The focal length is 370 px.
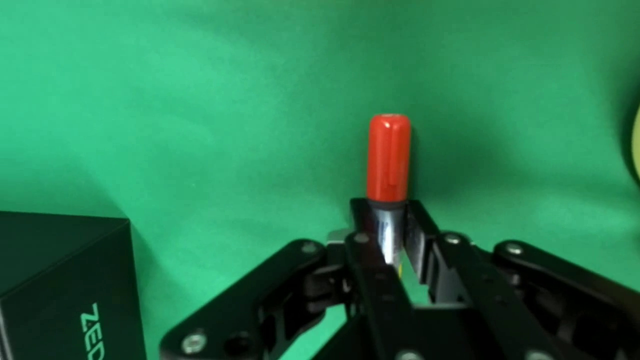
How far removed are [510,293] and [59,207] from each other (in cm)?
21.1

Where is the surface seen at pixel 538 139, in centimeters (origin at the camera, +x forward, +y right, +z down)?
(16.3, 9.6, -1.9)

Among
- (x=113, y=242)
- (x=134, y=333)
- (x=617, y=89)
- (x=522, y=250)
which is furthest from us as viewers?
(x=134, y=333)

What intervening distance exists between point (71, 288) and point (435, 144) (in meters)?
0.169

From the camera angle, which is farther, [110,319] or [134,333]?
[134,333]

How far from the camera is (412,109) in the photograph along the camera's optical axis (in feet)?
0.539

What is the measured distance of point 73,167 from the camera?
185mm

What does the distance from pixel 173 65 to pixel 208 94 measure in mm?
20

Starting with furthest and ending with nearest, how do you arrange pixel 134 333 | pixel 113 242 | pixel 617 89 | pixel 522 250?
pixel 134 333 > pixel 113 242 > pixel 617 89 > pixel 522 250

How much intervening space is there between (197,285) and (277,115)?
10.3cm

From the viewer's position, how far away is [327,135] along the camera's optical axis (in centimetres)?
17.0

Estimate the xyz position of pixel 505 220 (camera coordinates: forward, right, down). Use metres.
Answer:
(0.175, 0.087, 0.019)

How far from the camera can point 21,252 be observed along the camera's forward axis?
153 millimetres

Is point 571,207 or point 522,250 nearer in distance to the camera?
point 522,250

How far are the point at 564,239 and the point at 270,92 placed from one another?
15.5 centimetres

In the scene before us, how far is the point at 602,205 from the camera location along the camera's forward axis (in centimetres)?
16.9

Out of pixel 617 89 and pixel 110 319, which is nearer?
pixel 617 89

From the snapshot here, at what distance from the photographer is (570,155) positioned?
164mm

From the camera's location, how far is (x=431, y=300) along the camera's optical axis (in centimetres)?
13.3

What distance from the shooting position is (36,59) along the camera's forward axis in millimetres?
171

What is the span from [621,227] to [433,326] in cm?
14.0

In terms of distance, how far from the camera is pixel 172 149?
17.8 centimetres

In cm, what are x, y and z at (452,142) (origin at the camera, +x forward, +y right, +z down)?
(16.7, 5.9, -1.8)
